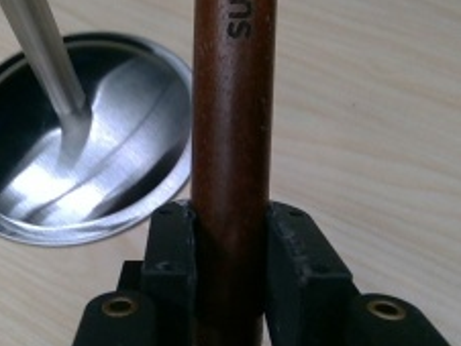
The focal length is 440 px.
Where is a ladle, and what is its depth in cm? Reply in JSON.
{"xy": [68, 145], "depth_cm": 23.9}
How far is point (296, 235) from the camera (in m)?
0.09
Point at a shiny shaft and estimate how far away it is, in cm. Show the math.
Location: (37, 43)
Edge pixels: (18, 42), (53, 25)
Span in the image = √((53 - 18)² + (42 - 25)²) = 39 px
Real span ≈ 1.7 cm
Distance from the camera = focal length · real span / span in the image = 440 · 1.7 / 39 = 19.2 cm
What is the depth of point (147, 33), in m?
0.27
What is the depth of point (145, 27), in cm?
27.7
